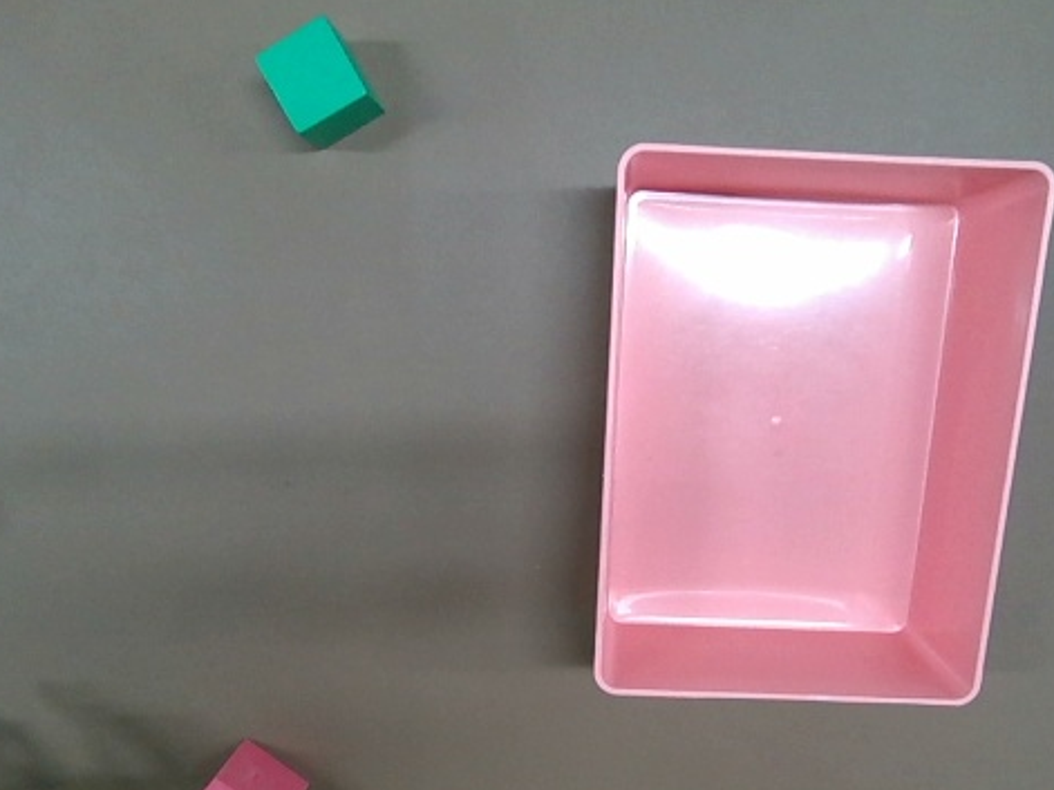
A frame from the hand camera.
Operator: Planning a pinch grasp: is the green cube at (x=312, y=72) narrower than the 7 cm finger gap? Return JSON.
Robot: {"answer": true}
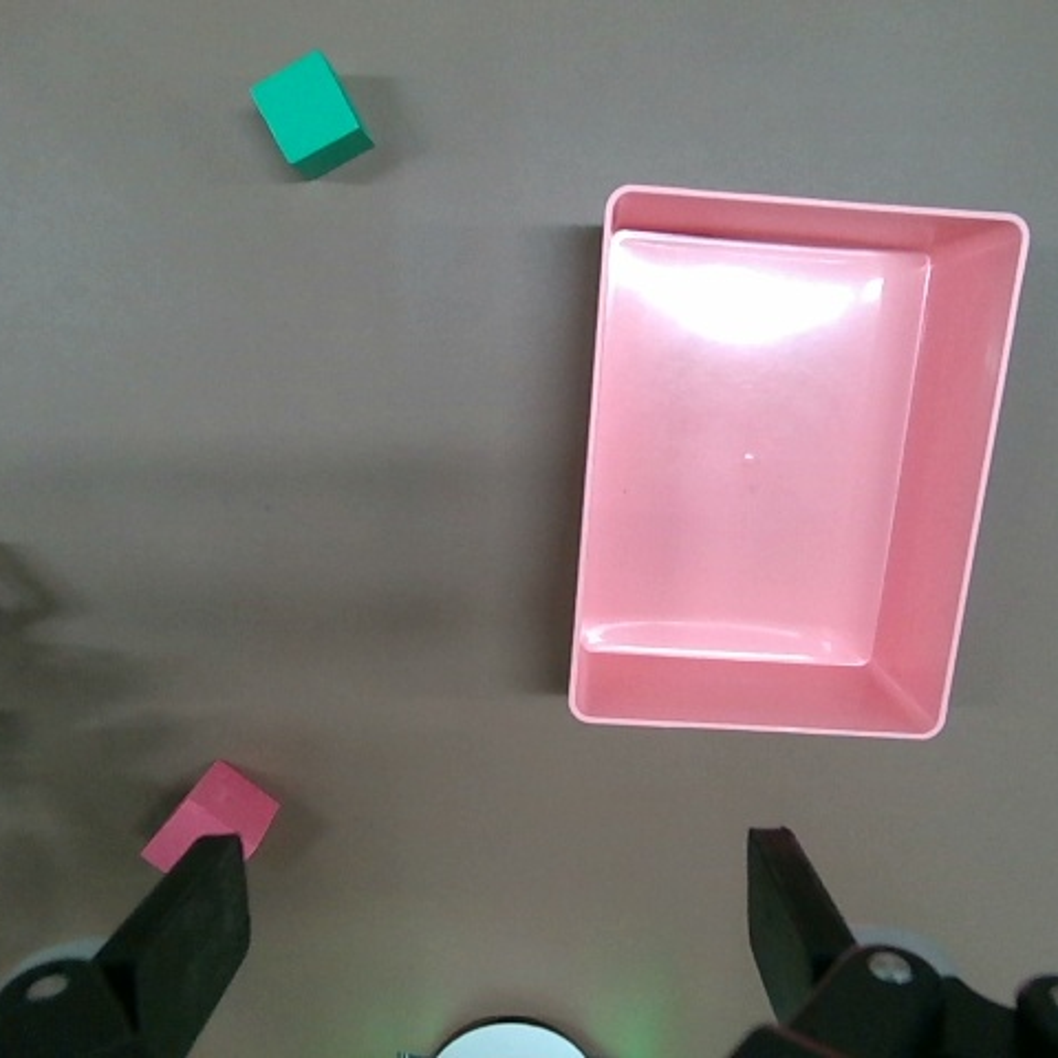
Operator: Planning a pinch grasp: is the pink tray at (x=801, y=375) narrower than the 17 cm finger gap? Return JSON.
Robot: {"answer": false}
